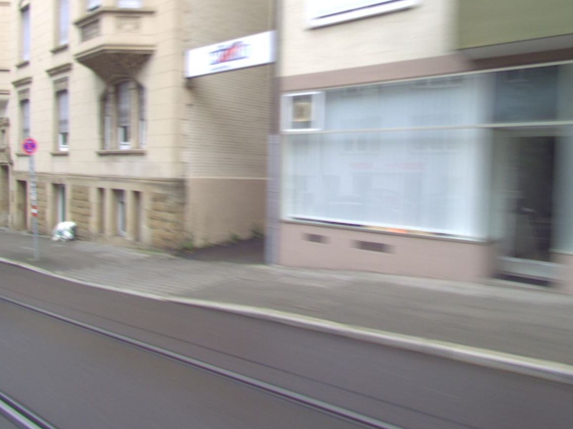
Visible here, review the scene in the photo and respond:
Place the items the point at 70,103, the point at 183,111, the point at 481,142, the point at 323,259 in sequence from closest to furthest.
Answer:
the point at 481,142 < the point at 323,259 < the point at 183,111 < the point at 70,103

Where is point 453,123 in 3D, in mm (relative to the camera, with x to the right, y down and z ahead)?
(2616, -1394, 7758)

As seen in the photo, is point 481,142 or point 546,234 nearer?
point 481,142

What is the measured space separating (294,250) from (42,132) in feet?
43.2

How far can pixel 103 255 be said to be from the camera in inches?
501

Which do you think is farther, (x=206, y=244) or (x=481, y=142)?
(x=206, y=244)

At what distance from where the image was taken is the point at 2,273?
10619 mm

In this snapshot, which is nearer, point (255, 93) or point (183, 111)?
point (183, 111)

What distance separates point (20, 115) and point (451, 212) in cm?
1887

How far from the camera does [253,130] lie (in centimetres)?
1419

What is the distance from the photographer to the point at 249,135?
1407cm

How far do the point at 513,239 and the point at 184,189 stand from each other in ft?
25.1

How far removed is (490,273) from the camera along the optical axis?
7.71 metres

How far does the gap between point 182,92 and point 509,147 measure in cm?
773

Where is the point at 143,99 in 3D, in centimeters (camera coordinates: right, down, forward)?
(-394, -309, 1349)

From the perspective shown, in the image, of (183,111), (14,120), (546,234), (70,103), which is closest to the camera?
(546,234)

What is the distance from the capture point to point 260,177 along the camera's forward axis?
14520mm

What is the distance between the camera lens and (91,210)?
15.4m

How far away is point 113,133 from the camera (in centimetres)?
1447

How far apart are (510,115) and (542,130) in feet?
2.65

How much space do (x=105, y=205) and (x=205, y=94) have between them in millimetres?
4825

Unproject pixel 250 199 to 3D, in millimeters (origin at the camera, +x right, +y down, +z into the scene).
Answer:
(-1037, -433, 14141)

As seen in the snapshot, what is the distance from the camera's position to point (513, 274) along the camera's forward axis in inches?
310
